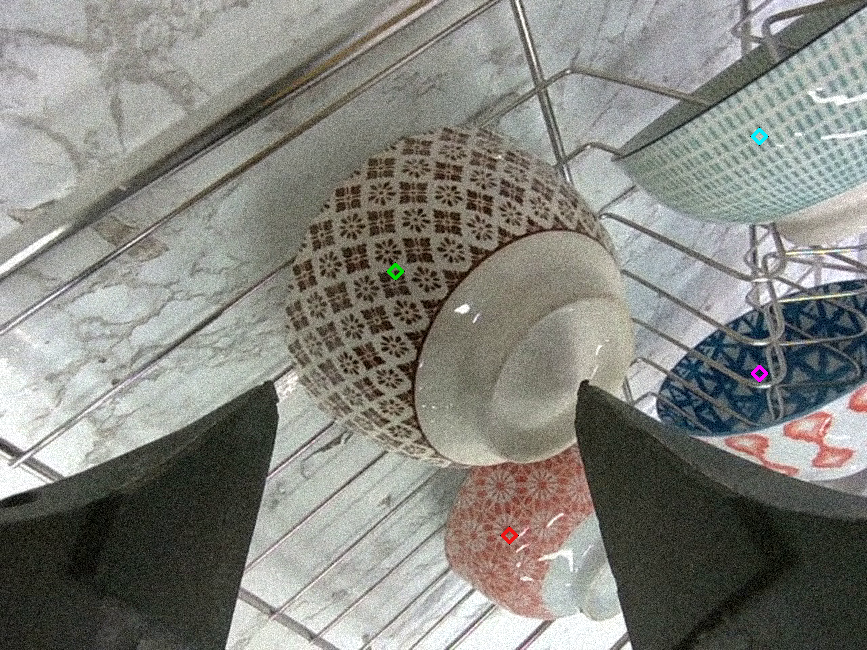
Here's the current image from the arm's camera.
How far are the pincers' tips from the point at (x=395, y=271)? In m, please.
About 0.038 m.
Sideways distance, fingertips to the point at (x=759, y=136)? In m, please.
Right 0.080 m.
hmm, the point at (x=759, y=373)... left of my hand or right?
Right.
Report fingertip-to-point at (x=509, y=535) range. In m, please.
About 0.109 m.
